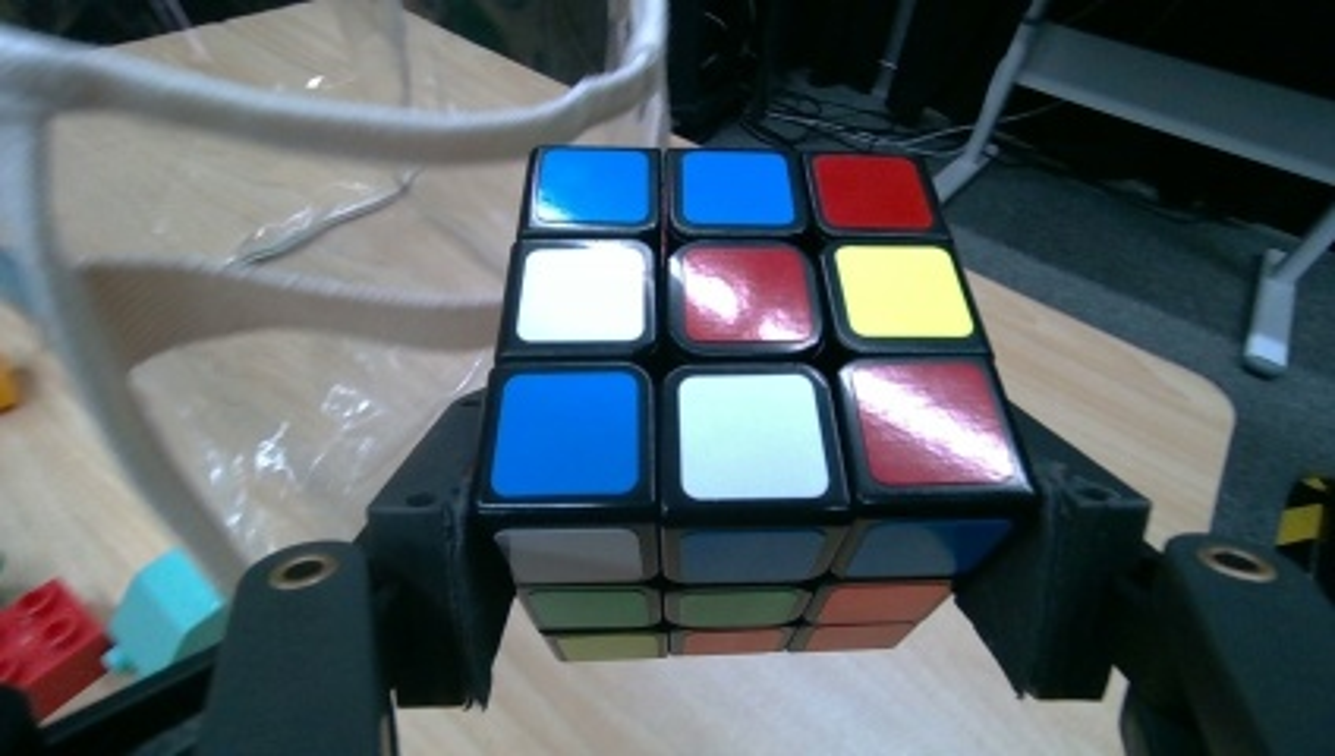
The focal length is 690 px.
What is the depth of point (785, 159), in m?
0.094
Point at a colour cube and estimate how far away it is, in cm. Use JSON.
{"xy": [754, 480], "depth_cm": 6.9}
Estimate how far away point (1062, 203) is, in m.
1.736
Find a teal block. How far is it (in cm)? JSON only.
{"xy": [168, 622], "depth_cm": 21.4}
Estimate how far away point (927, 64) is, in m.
1.854
